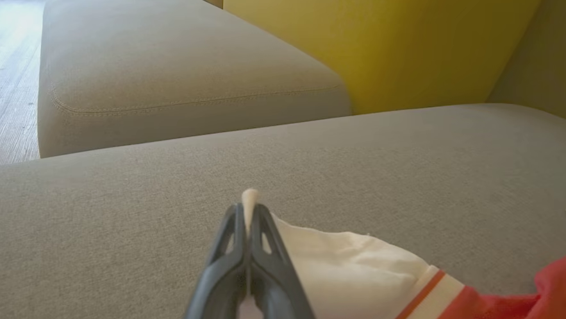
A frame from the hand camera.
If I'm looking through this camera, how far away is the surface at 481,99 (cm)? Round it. The surface at 481,99 sits 76 cm from the camera.
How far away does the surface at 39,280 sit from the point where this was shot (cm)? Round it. The surface at 39,280 is at a depth of 15 cm.
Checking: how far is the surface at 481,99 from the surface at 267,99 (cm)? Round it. The distance from the surface at 481,99 to the surface at 267,99 is 52 cm.
